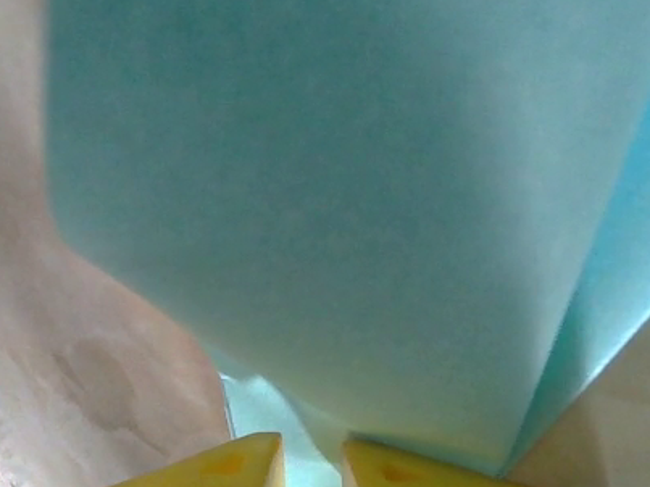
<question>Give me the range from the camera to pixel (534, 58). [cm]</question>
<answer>Pixel (534, 58) sits about 5.3 centimeters away.</answer>
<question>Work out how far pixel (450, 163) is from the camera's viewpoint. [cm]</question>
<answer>Its depth is about 6.3 centimeters.</answer>
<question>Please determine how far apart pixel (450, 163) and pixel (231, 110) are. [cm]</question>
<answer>~3.1 centimeters</answer>
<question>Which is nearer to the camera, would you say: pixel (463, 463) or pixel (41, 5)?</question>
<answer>Looks like pixel (463, 463).</answer>
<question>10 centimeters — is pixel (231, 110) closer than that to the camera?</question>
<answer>yes</answer>
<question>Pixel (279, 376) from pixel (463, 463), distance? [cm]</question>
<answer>Somewhere around 3.3 centimeters.</answer>
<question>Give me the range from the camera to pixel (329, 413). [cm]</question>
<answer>I'd say 9.6 centimeters.</answer>
